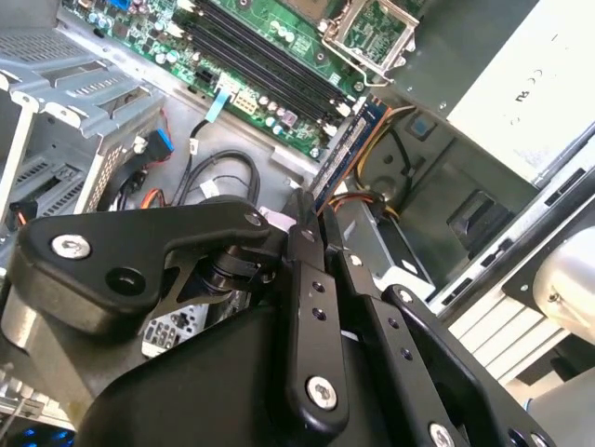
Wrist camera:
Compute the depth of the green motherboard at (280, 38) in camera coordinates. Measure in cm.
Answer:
about 30.9 centimetres
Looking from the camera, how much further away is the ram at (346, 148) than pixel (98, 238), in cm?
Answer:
about 7.2 centimetres
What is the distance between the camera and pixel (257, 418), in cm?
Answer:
about 6.1 centimetres
